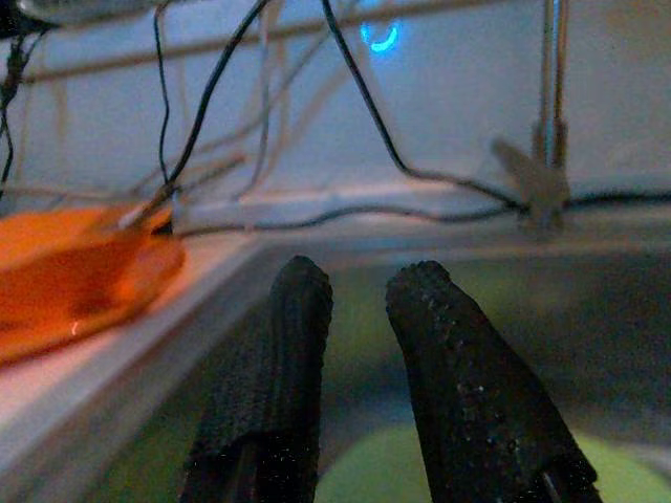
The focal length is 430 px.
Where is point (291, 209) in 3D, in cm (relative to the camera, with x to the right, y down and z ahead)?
(-4.7, -4.2, 46.3)

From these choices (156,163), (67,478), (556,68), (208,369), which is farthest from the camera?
(156,163)

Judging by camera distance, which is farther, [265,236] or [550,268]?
[265,236]

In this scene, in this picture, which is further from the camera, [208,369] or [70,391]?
[208,369]

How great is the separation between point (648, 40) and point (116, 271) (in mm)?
471

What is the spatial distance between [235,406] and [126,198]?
1.635 feet

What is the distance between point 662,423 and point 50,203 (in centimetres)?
68.2

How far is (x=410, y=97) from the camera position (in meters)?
0.388

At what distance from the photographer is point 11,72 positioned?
0.460 meters

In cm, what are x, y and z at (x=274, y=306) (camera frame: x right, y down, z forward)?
(-1.2, 1.1, 8.1)

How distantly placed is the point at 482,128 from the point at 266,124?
0.696ft

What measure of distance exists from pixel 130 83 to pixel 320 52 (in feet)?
0.691

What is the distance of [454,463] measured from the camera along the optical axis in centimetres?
6.1

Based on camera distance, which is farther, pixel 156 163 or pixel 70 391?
pixel 156 163

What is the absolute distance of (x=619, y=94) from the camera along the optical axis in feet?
1.212

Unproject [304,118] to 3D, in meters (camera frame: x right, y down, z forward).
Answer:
(-0.031, -0.130, 0.423)

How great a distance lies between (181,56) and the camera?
41.9 cm

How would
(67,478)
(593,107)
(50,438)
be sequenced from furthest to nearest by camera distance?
(593,107) → (50,438) → (67,478)

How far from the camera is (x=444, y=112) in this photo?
0.387m

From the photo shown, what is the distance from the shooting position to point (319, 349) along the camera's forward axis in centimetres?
7.6

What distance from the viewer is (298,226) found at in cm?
46.1

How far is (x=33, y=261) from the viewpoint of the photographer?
0.249 meters
